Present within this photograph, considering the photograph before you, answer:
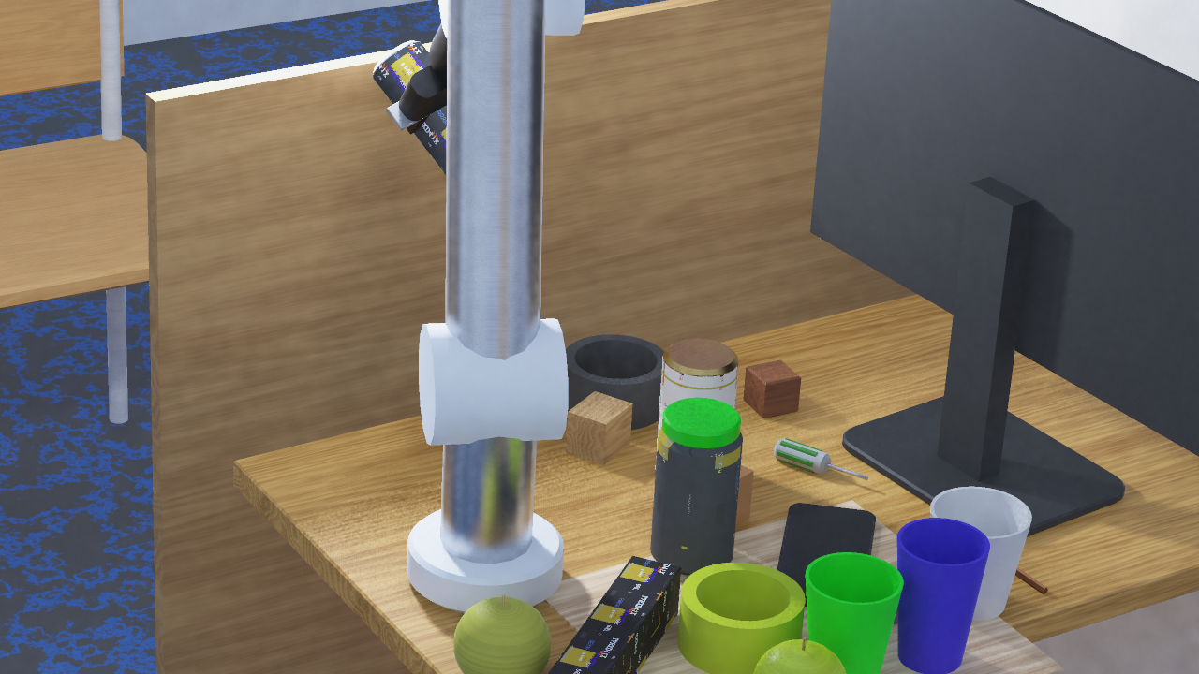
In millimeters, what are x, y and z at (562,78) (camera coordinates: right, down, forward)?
(-35, -244, 2923)

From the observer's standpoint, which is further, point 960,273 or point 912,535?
point 960,273

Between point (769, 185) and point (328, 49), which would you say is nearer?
point (769, 185)

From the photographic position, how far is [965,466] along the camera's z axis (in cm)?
276.2

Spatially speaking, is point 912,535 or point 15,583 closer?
point 912,535

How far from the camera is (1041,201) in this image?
263.7 centimetres

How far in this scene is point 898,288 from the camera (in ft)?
10.75

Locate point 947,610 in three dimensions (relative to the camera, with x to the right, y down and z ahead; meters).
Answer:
(0.275, 0.216, 2.453)

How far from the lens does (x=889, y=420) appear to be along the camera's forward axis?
284.4 centimetres

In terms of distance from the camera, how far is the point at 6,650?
4.07 metres

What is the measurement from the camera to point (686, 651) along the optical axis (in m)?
2.49

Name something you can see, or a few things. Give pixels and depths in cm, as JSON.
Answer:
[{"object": "cup", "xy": [852, 608], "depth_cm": 240.4}]

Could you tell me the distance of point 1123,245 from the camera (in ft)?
8.43

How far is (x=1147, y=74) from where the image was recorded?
2.50 metres

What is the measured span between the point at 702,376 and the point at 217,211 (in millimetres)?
467

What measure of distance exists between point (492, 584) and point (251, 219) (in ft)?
1.57

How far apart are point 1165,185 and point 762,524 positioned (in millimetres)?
461

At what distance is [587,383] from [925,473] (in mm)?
314
